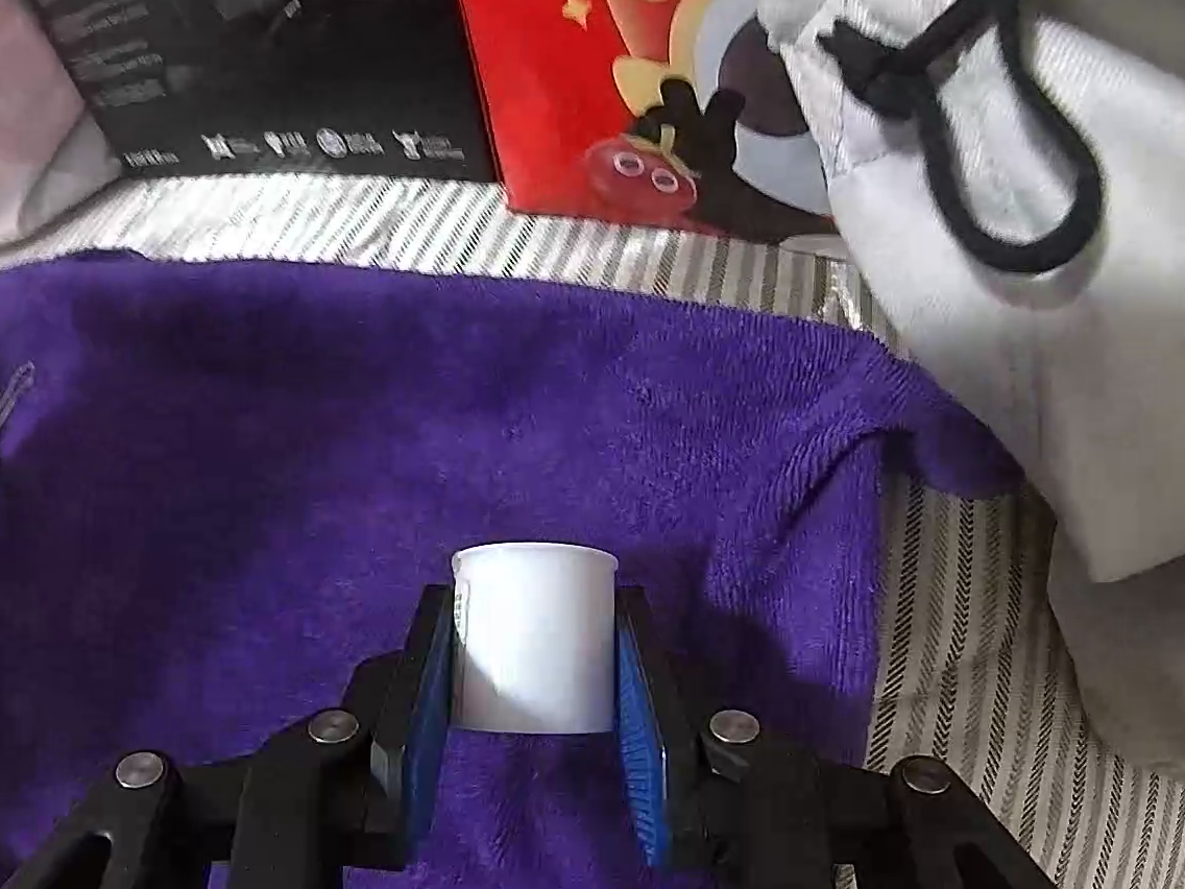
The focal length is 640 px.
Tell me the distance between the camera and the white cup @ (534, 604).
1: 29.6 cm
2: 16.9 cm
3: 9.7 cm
3
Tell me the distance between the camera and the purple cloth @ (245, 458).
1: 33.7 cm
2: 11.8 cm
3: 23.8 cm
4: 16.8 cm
4
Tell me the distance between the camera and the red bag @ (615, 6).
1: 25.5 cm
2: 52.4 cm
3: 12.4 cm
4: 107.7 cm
3
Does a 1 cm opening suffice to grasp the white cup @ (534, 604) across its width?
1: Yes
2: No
2
